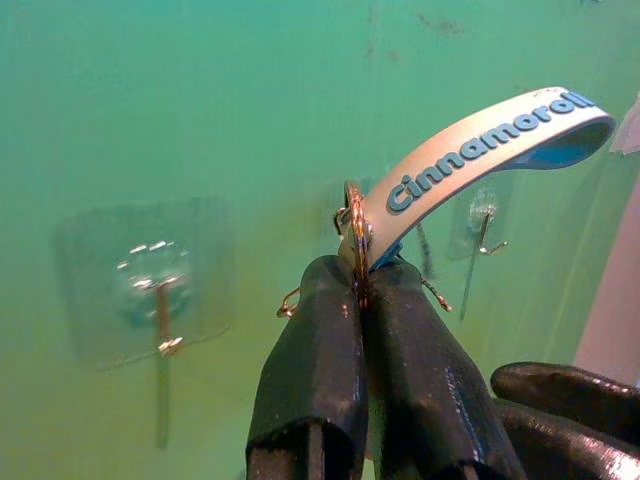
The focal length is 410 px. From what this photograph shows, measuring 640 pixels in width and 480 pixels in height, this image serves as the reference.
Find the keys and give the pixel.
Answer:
[352, 235]

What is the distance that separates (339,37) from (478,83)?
87mm

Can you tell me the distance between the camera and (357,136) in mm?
170

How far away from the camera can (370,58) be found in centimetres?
16.0

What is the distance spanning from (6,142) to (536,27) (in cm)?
23.7

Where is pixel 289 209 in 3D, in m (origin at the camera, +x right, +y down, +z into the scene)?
(-0.014, -0.013, 0.163)

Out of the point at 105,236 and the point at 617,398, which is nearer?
the point at 105,236

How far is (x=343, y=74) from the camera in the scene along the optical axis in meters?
0.156

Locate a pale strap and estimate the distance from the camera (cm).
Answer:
(479, 150), 7.9 cm

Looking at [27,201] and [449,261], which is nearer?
[27,201]

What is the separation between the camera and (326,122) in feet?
0.521

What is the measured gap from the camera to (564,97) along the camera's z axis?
8.0 centimetres

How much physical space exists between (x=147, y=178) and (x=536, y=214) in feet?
0.851

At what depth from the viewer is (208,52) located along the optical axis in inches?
4.94

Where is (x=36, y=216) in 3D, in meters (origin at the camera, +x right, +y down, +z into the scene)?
(-0.081, -0.007, 0.112)

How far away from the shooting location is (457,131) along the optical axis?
0.081 meters

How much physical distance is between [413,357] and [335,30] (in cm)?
12.9

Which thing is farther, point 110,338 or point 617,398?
point 617,398

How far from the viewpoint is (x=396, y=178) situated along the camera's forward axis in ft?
0.280
